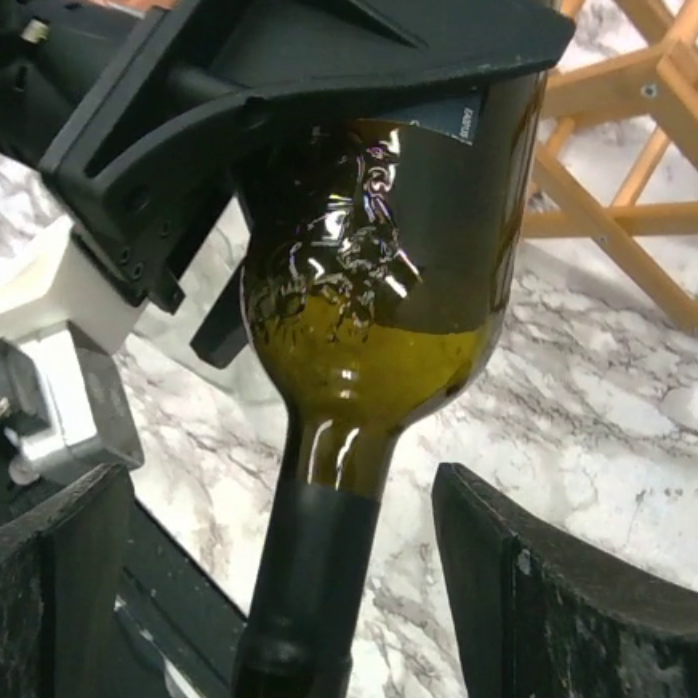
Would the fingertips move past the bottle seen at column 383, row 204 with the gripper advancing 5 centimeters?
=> no
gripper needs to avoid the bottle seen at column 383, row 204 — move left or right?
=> left
